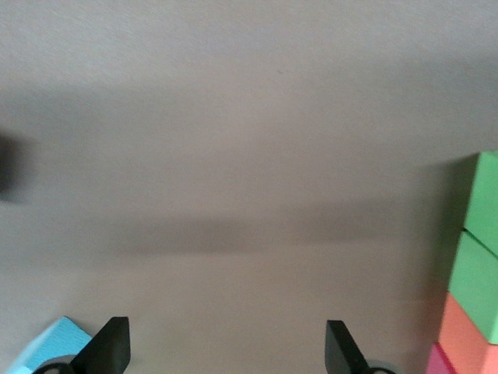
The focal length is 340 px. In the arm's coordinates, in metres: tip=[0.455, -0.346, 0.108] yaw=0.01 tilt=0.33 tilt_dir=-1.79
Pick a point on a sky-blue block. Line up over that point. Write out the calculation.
Sky-blue block: at (47, 349)
Going straight down, the gripper lands at: (246, 230)
Error right in the image ~ -0.180 m
Error up in the image ~ -0.107 m
Image right, in the arm's axes = (cos(yaw), sin(yaw)) = (cos(0.01), sin(0.01)) = (1.000, 0.010)
Image up, in the arm's axes = (-sin(yaw), cos(yaw)) = (-0.010, 1.000)
Move = error right * image right + error up * image up = -0.180 * (1.000, 0.010) + (-0.107) * (-0.010, 1.000) = (-0.179, -0.109) m
Target = tip + move = (0.455, -0.346) + (-0.179, -0.109) = (0.276, -0.455) m
Distance to move = sqrt((-0.179)**2 + (-0.109)**2) = 0.210 m
Already lined up (within 0.02 m)? 0.210 >= 0.02, so no
